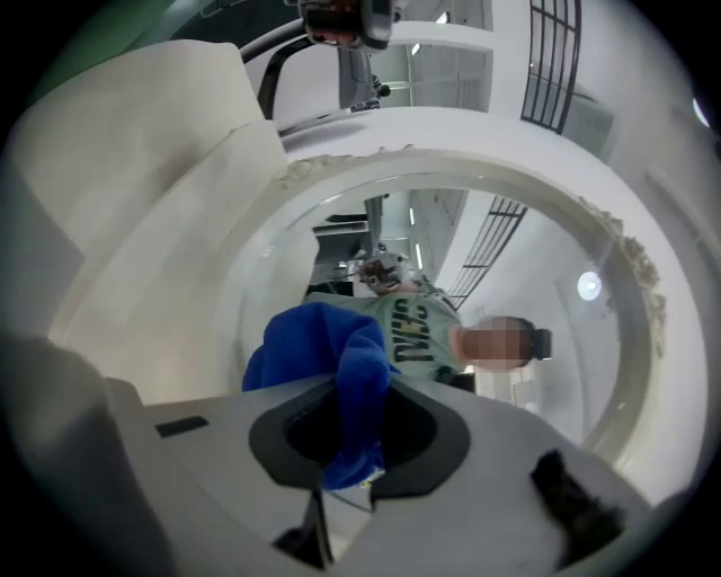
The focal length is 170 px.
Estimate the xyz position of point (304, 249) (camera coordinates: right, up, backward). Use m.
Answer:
(-0.242, 0.153, -0.680)

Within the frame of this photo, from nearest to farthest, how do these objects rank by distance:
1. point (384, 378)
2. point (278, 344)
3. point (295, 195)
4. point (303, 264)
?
point (384, 378)
point (278, 344)
point (295, 195)
point (303, 264)

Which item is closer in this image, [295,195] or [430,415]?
[430,415]

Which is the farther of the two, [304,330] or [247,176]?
[247,176]

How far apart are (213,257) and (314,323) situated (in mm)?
248

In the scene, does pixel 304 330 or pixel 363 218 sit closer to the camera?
pixel 304 330

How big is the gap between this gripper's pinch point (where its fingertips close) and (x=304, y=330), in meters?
0.04

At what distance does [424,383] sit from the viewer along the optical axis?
8.1 centimetres

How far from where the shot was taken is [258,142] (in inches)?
11.05

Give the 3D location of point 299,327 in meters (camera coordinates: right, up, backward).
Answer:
(-0.046, -0.030, -0.116)

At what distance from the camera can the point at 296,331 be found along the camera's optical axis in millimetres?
115

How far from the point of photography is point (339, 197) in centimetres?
27.8

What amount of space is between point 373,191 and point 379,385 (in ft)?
1.02

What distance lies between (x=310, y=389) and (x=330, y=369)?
0.03 meters

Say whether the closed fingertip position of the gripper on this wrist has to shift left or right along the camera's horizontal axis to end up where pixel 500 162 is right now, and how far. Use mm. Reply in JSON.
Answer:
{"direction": "right", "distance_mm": 264}

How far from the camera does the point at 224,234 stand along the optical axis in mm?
245

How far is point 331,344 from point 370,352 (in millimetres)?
31

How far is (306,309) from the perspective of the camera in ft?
0.40

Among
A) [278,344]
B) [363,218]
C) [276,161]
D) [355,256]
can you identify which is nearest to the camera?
[278,344]

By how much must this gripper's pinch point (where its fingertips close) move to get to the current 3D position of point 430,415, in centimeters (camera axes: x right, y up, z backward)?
(3.4, 0.2, 5.1)

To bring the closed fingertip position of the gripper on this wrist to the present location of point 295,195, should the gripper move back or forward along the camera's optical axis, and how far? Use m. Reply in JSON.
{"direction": "forward", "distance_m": 0.134}

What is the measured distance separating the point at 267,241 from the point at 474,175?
0.39m

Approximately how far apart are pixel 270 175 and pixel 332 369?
44.5 cm

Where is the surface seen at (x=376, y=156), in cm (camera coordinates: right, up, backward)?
(2.6, 23.9, -26.6)

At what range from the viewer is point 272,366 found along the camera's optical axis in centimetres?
10.2

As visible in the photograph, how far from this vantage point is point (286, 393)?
0.227ft

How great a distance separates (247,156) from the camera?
262mm
